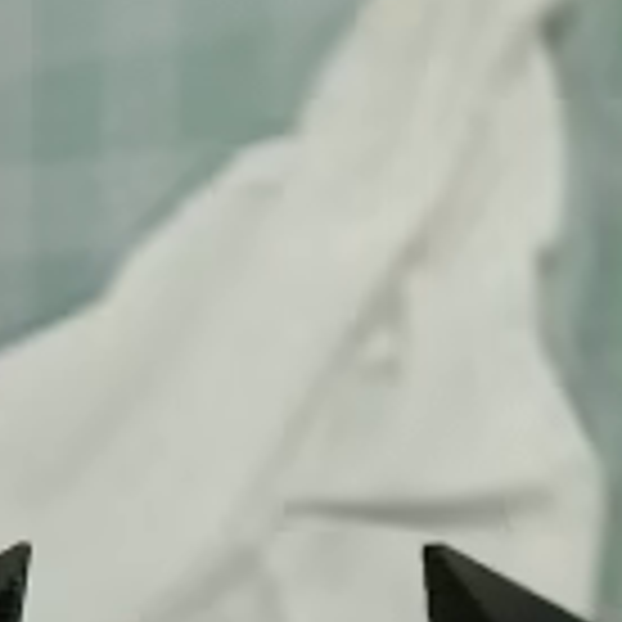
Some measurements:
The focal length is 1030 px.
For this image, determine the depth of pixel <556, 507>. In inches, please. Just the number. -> 12.4
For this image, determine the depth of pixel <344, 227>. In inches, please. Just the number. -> 13.5
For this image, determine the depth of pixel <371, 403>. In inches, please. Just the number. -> 13.6
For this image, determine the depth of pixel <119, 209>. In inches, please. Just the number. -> 15.6
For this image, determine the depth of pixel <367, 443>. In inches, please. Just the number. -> 13.7
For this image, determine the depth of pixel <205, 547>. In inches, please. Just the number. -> 15.2
